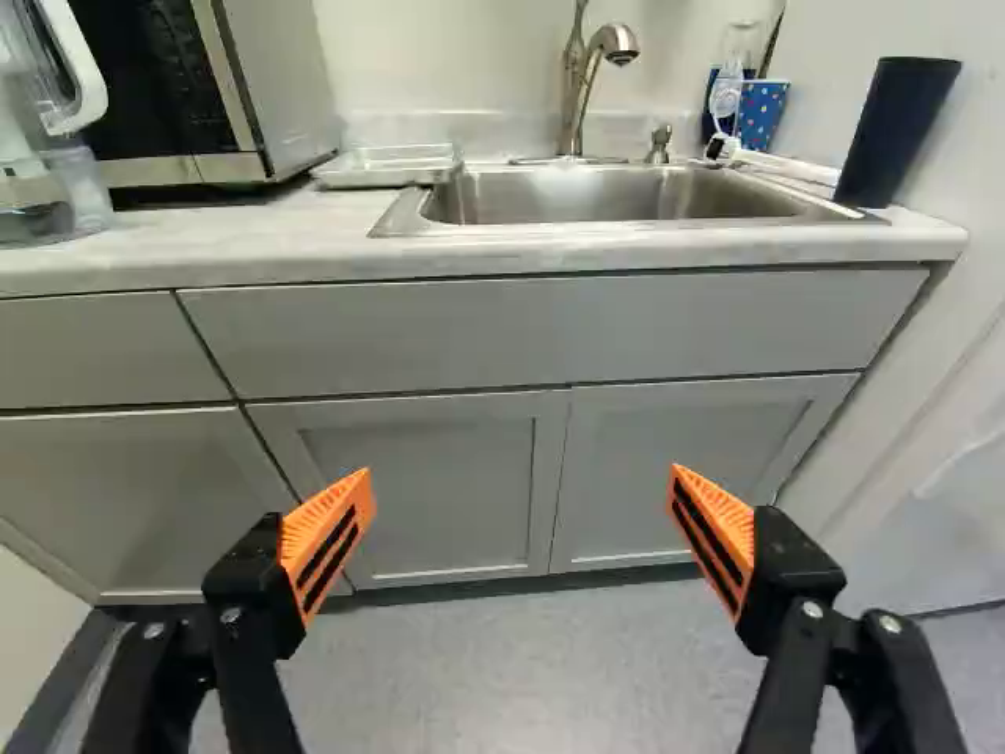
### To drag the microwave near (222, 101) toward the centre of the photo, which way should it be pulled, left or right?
right

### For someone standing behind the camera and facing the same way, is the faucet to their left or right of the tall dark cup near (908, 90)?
left

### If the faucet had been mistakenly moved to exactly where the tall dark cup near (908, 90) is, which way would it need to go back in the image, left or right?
left

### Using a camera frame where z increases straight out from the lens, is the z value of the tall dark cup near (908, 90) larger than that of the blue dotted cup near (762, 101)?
no

